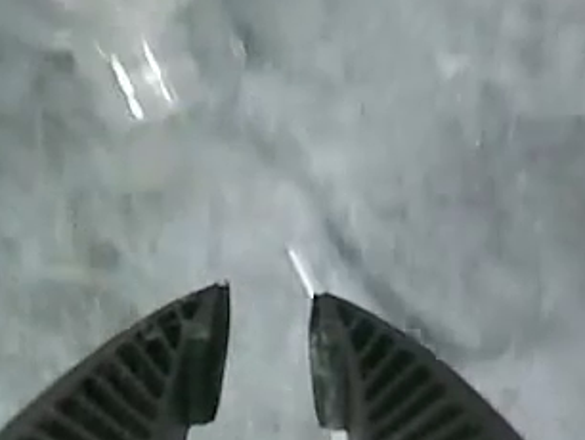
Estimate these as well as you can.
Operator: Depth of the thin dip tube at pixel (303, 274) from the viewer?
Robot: Estimated at 17.5 cm.
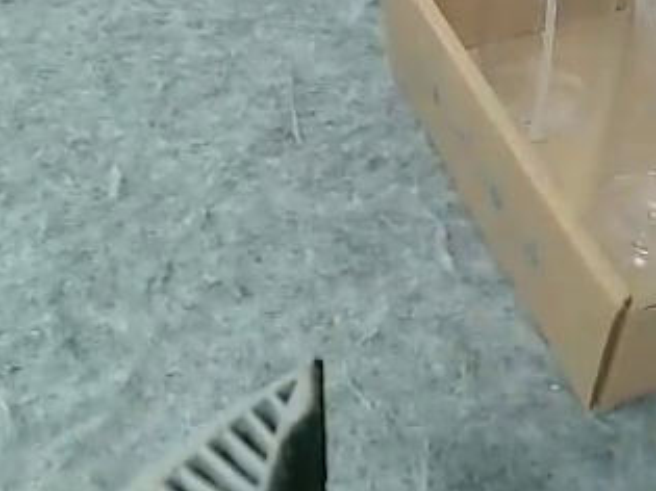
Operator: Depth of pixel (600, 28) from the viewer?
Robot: Estimated at 33.9 cm.
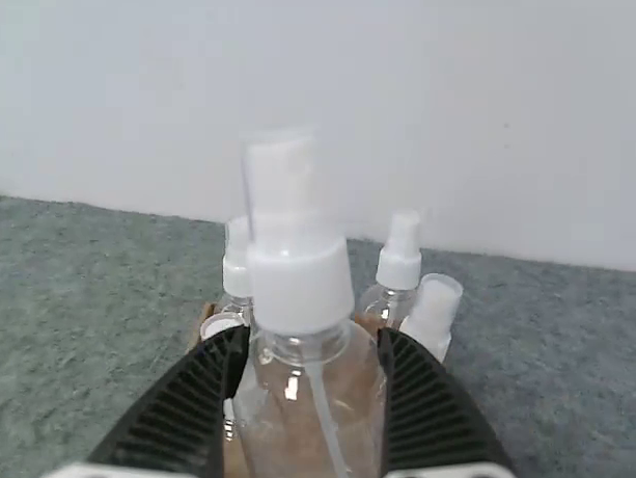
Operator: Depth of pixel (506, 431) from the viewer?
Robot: Estimated at 29.7 cm.
